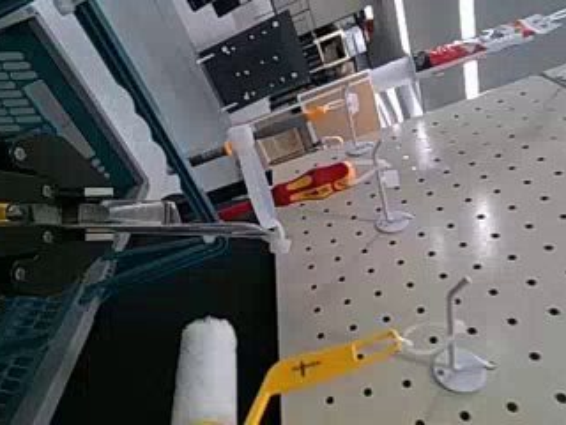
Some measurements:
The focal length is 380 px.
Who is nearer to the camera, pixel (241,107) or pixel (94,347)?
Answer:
pixel (94,347)
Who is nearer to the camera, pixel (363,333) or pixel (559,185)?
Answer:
pixel (363,333)
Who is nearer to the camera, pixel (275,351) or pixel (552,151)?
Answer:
pixel (275,351)
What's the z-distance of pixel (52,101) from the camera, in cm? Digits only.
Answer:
36.6
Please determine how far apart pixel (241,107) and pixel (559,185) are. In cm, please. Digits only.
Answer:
447.5
